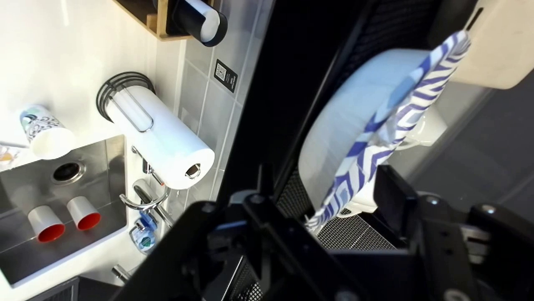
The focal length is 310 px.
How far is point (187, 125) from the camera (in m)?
0.929
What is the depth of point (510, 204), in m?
0.417
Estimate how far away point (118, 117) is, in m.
0.792
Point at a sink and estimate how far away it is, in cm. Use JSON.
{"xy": [98, 167], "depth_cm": 124.0}
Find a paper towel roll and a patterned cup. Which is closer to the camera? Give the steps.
Paper towel roll: pixel (163, 133), depth: about 74.3 cm
Patterned cup: pixel (45, 133), depth: about 66.2 cm
Compare the depths: 66.2 < 74.3
Closer: patterned cup
